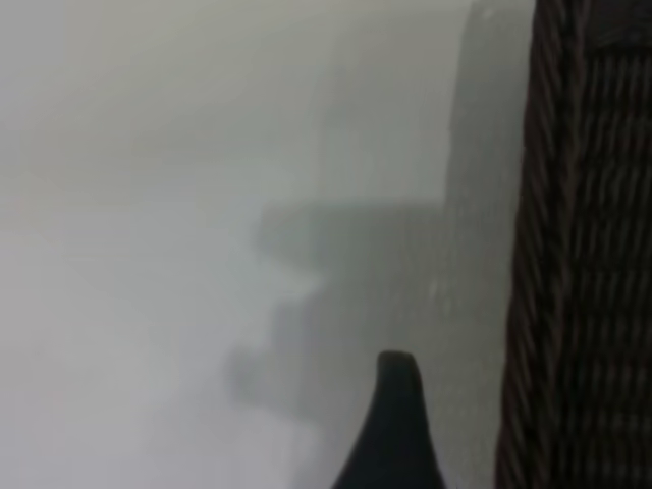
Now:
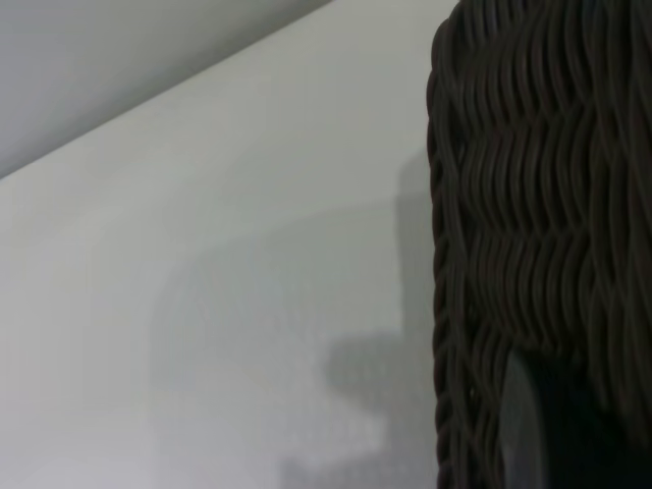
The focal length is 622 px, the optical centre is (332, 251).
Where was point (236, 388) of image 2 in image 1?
[263, 95]
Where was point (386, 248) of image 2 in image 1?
out of view
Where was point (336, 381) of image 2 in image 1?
[360, 101]
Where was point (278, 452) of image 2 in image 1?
[297, 158]
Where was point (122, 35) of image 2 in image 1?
out of view
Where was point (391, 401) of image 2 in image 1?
[409, 126]
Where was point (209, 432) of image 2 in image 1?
[232, 131]
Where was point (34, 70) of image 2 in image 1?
out of view
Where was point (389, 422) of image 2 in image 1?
[404, 144]
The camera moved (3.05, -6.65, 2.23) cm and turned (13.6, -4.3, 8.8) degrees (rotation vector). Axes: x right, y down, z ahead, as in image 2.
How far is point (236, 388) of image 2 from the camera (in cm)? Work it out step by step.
In image 1: (263, 95)
Lens distortion: small
Without the rotation = (263, 95) rotated by (-13.6, 4.3, -8.8) degrees = (300, 254)
Disparity in y = 254 − 388 = -134 px
Pixels from centre = 254 − 251 = 3 px
Depth = (focal length × move down − pixels from centre × move ahead) / disparity = (622 × (-6.65) − 3 × 2.23) / (-134) = (-4136.3 − 6.69) / (-134) = -4142.99 / (-134) = 30.9 cm
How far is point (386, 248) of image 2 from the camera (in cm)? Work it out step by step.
In image 1: out of view, so can't triangulate
Estimated depth ≈ 31.5 cm
